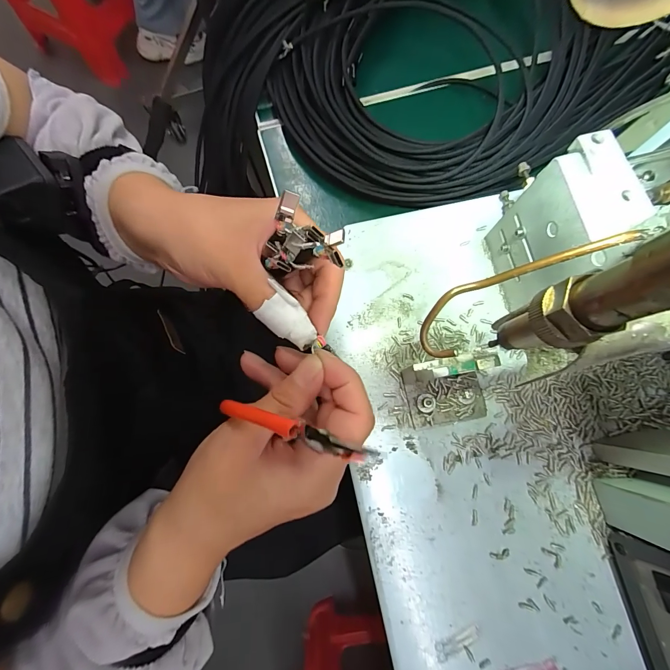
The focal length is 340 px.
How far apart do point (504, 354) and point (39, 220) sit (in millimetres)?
297

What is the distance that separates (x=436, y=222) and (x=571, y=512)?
0.215 meters

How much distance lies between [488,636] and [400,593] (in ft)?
0.185

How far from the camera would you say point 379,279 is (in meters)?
0.246

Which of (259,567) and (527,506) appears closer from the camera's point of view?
(527,506)

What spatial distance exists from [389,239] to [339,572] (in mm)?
891

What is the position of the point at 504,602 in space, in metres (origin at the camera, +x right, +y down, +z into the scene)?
(0.102, 0.161, 0.204)

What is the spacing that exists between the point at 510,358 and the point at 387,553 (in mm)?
151

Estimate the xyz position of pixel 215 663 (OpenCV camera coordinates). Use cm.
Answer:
(-31.9, 87.5, 89.9)

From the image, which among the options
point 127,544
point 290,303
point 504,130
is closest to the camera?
point 290,303

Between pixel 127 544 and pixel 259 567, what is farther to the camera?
pixel 259 567

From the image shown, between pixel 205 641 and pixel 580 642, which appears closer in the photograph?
pixel 580 642

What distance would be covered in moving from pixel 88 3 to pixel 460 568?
6.175ft

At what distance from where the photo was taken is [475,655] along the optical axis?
0.649ft

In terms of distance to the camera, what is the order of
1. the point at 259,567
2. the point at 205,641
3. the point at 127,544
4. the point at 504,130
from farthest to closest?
the point at 259,567 → the point at 504,130 → the point at 205,641 → the point at 127,544

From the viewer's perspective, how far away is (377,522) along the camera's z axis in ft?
0.698

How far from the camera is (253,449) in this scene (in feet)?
0.509

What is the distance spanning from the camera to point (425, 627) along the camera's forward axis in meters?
0.202

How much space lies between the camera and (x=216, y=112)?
319 millimetres

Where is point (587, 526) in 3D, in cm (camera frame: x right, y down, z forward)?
(15.9, 12.1, 21.2)

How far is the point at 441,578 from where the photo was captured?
0.206 meters

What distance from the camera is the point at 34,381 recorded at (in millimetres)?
175

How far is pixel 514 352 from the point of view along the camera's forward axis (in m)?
0.235
